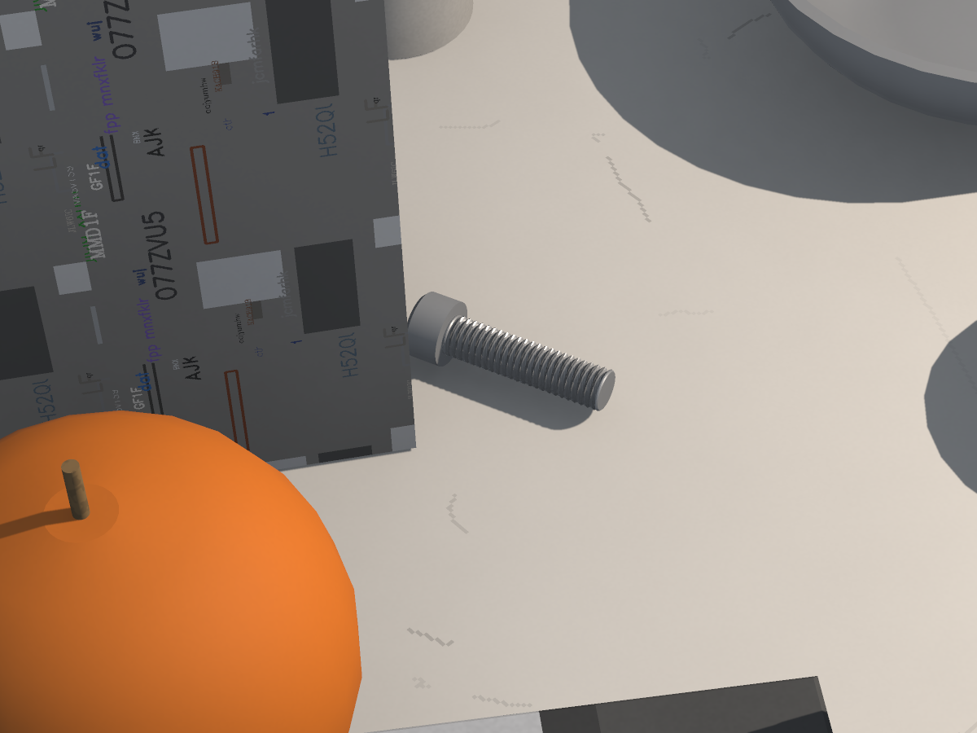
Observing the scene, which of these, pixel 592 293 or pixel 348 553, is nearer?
pixel 348 553

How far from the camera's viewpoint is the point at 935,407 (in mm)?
453

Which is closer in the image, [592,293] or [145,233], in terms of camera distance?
[145,233]

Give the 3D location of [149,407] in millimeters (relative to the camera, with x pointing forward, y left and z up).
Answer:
(429, 57, -7)

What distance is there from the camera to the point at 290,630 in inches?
14.04

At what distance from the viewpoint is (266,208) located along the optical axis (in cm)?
40.0

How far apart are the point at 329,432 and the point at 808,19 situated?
122 mm

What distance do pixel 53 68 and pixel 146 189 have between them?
0.093ft

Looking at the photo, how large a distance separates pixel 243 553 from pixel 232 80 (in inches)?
2.88

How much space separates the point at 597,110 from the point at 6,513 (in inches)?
7.52

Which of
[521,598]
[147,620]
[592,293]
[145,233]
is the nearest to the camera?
[147,620]

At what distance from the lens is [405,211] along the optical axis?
49.1cm

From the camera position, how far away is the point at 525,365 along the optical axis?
0.45 metres

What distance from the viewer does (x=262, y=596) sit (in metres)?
0.35

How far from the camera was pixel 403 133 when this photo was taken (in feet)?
1.66

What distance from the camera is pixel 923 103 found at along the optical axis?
477mm

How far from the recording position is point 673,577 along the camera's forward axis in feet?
1.41

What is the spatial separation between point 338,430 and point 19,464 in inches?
3.50

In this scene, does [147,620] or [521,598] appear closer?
[147,620]

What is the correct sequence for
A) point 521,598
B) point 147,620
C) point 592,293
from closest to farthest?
point 147,620 < point 521,598 < point 592,293

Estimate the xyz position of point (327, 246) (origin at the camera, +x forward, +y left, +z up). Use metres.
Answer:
(0.409, 0.026, 0.019)

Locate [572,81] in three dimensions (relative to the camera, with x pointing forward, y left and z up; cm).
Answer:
(51.5, -1.7, 5.8)

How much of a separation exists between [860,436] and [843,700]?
0.06 m
